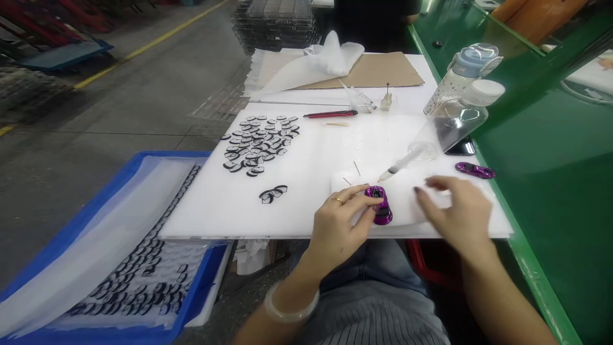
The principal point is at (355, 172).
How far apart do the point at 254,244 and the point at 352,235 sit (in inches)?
29.45

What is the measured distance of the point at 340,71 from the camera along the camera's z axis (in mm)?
502

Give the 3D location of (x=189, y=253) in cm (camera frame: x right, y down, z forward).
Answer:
(-46.2, 29.9, 42.3)

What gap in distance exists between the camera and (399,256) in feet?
1.305

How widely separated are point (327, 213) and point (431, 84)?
65.8cm

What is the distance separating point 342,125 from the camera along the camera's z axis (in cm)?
38.0

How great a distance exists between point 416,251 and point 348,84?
3.339ft

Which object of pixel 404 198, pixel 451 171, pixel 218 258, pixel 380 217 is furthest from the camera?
pixel 218 258

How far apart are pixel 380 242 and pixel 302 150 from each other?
382mm

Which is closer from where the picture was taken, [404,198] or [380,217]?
[380,217]

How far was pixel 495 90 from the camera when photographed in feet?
0.593

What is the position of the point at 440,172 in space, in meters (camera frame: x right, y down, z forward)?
(0.176, 0.000, 0.318)

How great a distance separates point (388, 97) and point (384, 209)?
36.8 cm

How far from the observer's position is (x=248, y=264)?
64.5cm

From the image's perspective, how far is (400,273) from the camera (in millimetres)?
358

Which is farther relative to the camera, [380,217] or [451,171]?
[451,171]

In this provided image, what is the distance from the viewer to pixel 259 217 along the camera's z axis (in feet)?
0.862

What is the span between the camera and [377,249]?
40.2cm

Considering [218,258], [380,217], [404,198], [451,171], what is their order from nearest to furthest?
1. [380,217]
2. [404,198]
3. [451,171]
4. [218,258]

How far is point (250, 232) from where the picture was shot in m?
0.259

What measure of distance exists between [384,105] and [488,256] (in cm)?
43.7

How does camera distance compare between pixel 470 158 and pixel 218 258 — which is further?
pixel 218 258

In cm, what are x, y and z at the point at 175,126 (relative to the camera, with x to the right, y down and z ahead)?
(-170.8, -58.1, 144.2)
